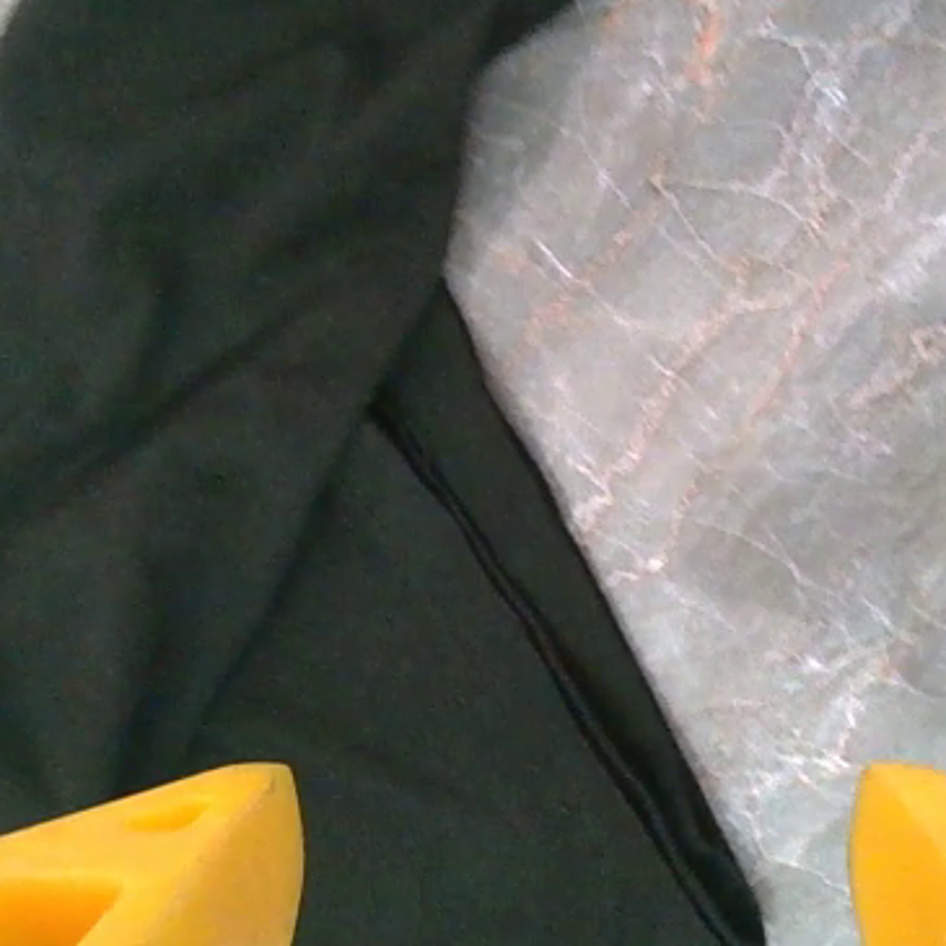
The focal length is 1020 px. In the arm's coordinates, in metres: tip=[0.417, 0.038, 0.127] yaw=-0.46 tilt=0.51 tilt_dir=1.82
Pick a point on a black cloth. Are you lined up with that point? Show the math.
Black cloth: pixel (149, 488)
Going straight down, the gripper lands at: (768, 574)
Gap right in the image ≈ -0.138 m
Gap up in the image ≈ 0.012 m
Image right, in the arm's axes = (cos(yaw), sin(yaw)) = (cos(-0.46), sin(-0.46)) = (0.896, -0.444)
Image up, in the arm's axes = (-sin(yaw), cos(yaw)) = (0.444, 0.896)
Move = gap right × image right + gap up × image up = -0.138 × (0.896, -0.444) + 0.012 × (0.444, 0.896) = (-0.118, 0.072) m
Target = tip + move = (0.417, 0.038) + (-0.118, 0.072) = (0.299, 0.110) m
Length of the move = √((-0.118)² + 0.072²) = 0.138 m
Lined up (within 0.02 m)? 0.138 ≥ 0.02, so no
